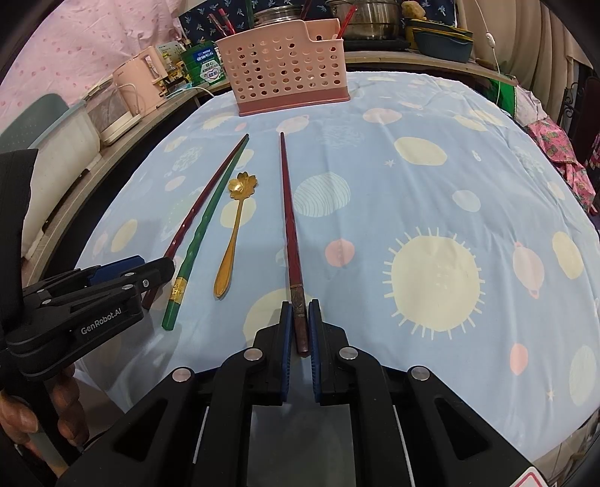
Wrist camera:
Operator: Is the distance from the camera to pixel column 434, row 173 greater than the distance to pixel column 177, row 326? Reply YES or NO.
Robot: YES.
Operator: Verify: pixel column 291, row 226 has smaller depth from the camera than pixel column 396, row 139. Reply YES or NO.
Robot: YES.
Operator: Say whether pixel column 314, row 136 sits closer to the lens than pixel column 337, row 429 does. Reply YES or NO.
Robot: NO.
